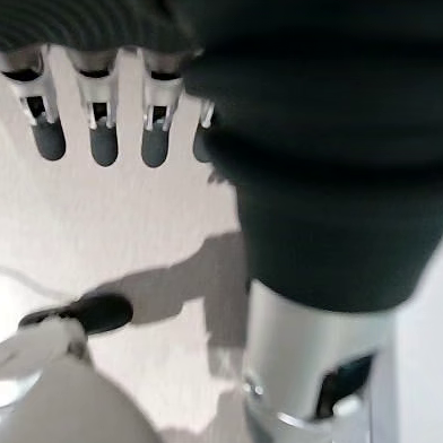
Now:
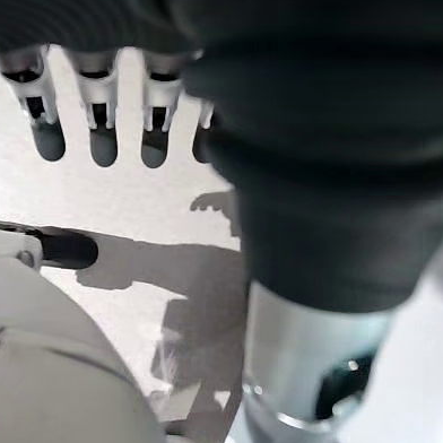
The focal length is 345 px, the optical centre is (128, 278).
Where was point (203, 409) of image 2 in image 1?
hidden
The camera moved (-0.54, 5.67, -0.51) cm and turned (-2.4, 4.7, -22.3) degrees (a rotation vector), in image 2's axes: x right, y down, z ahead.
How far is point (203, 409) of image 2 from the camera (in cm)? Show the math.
Match in image 1: hidden, so can't triangulate
Estimated depth ≈ 61.9 cm
